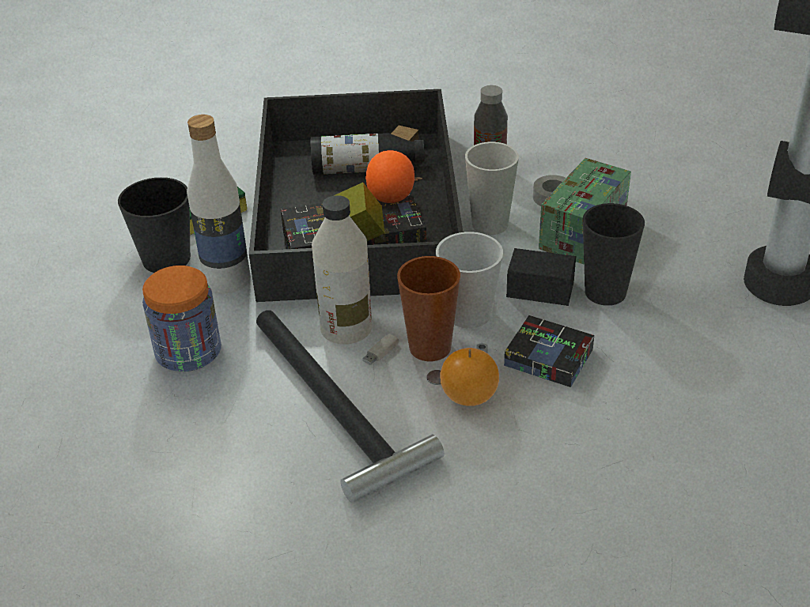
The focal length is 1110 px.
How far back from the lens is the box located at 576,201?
Roughly 140cm
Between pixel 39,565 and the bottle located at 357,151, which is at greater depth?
The bottle located at 357,151
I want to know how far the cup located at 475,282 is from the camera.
Roughly 127cm
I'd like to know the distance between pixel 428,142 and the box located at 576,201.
Roughly 33cm
